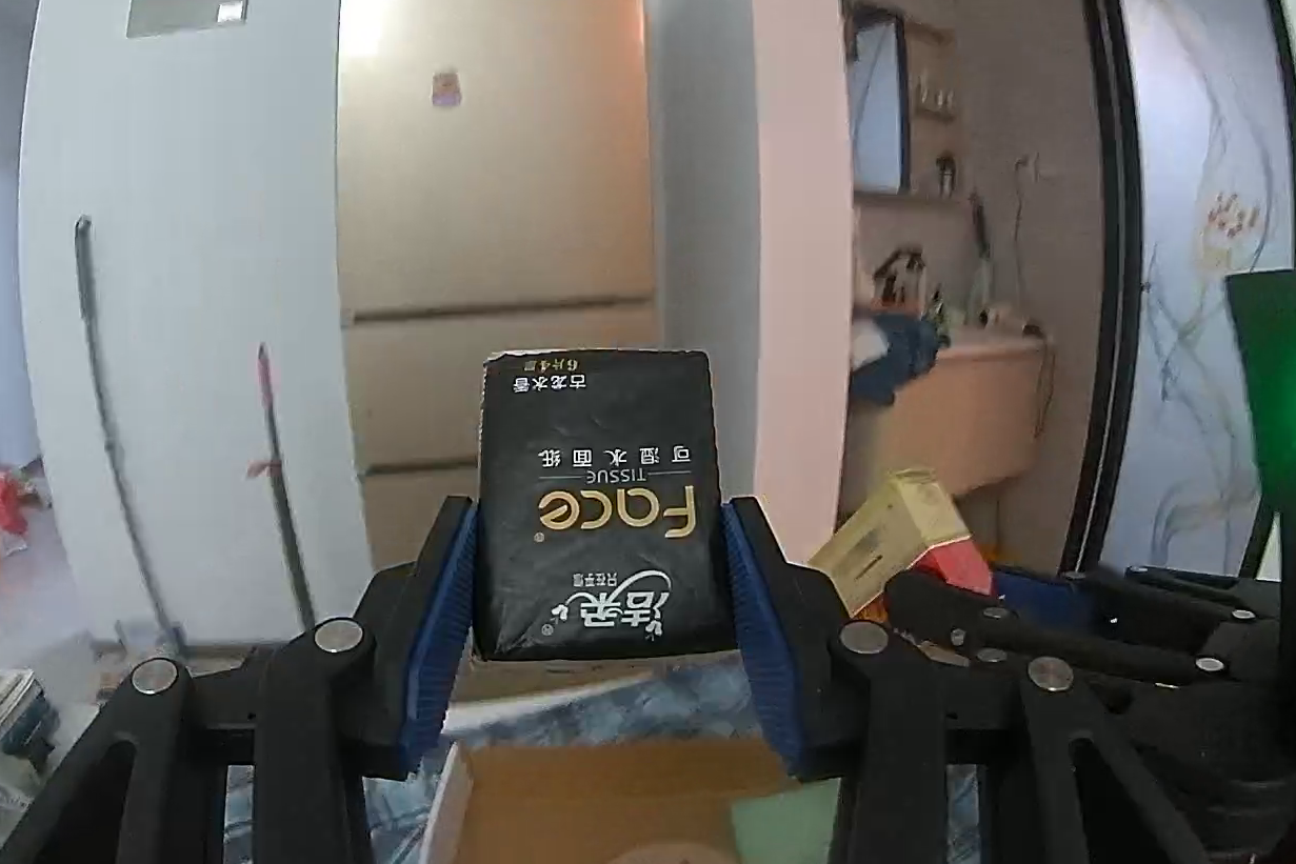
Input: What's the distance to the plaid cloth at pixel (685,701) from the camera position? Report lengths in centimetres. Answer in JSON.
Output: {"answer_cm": 43}
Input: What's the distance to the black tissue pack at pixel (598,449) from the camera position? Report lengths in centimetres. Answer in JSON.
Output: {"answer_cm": 12}
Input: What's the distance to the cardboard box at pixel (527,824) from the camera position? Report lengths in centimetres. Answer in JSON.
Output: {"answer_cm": 30}
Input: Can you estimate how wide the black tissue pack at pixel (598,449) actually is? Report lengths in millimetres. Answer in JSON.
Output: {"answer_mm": 44}
